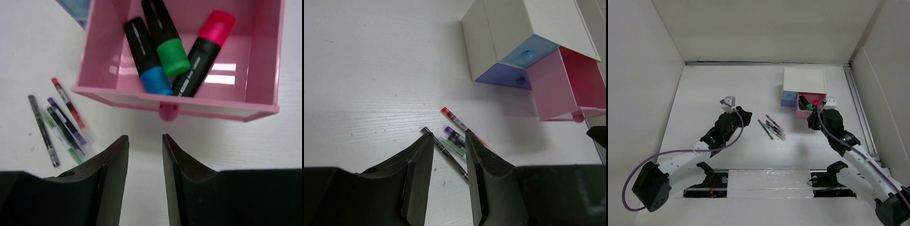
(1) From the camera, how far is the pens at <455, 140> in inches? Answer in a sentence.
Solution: From the lens, the pens at <455, 140> is about 12.8 inches away.
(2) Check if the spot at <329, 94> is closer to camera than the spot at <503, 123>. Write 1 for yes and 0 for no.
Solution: 1
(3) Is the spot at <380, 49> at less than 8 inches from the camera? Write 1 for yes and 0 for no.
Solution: 0
